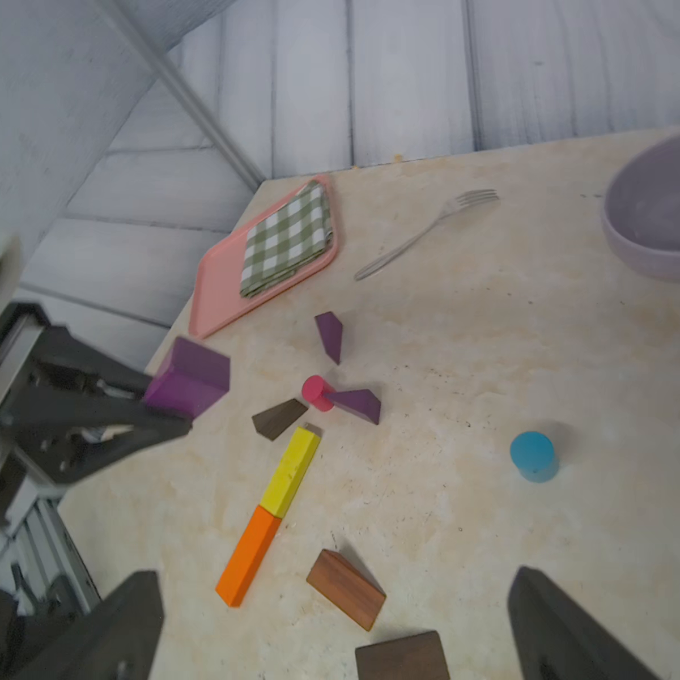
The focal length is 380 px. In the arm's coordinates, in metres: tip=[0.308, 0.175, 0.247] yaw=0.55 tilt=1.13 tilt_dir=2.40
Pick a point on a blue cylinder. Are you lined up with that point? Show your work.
Blue cylinder: pixel (534, 457)
Going straight down, the gripper lands at: (511, 619)
Offset right in the picture ≈ 0.042 m
Offset up in the picture ≈ 0.090 m
Picture right, in the arm's axes = (cos(yaw), sin(yaw)) = (cos(0.55), sin(0.55)) = (0.853, 0.523)
Picture up, in the arm's axes = (-sin(yaw), cos(yaw)) = (-0.523, 0.853)
Move = offset right × picture right + offset up × picture up = 0.042 × (0.853, 0.523) + 0.090 × (-0.523, 0.853) = (-0.011, 0.099) m
New position = tip + move = (0.308, 0.175) + (-0.011, 0.099) = (0.297, 0.274) m
Distance to move = √((-0.011)² + 0.099²) = 0.100 m
Lined up (within 0.02 m)? 0.100 ≥ 0.02, so no
